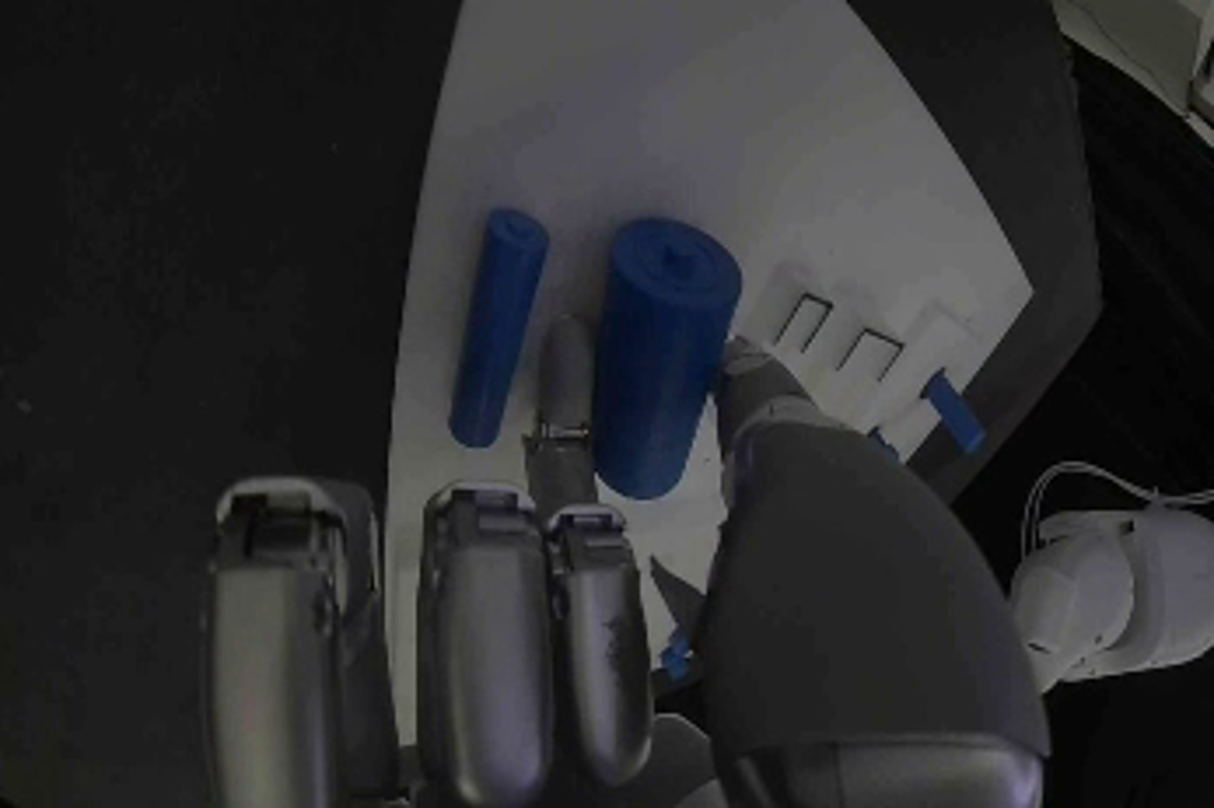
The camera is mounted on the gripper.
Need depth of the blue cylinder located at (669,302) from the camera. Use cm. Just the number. 10.1
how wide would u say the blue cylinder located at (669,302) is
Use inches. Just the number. 1.2
